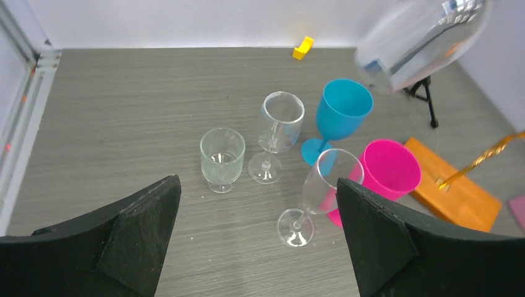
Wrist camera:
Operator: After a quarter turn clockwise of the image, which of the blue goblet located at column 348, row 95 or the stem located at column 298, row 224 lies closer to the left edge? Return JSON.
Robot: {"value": "the stem"}
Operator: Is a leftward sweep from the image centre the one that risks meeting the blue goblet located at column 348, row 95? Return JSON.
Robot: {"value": "no"}
